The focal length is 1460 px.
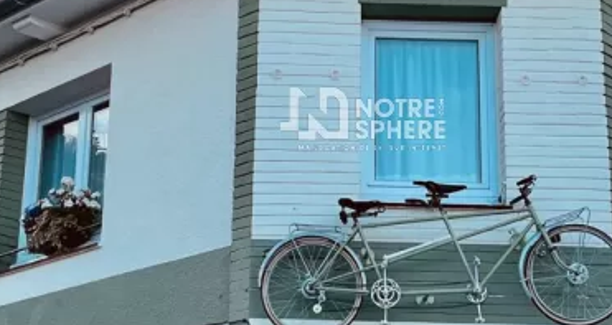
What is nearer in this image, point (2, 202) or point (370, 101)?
point (370, 101)

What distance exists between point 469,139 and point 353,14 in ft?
4.35

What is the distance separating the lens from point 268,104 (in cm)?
1113

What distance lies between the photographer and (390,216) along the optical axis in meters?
10.7

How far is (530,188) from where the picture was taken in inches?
421

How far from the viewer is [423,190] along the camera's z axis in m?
11.0

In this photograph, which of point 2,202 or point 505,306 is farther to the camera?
point 2,202

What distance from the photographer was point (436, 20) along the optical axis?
11.6 meters

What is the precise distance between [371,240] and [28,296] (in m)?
3.58

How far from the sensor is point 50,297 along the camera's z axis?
41.0ft

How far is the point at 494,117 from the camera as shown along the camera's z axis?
11329 millimetres

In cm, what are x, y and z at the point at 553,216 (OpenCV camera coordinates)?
(184, 41, 1087)

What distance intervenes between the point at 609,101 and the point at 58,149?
17.2ft

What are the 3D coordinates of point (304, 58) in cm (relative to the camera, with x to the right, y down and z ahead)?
(-1, -80, 1122)

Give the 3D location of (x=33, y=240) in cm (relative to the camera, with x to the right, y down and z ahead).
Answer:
(-235, 67, 1279)

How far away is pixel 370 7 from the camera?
1150cm

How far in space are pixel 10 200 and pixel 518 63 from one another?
5059 millimetres

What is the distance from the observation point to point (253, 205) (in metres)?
10.9

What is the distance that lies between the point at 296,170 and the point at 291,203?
0.26 metres

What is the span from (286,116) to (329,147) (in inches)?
16.2

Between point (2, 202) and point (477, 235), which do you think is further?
point (2, 202)
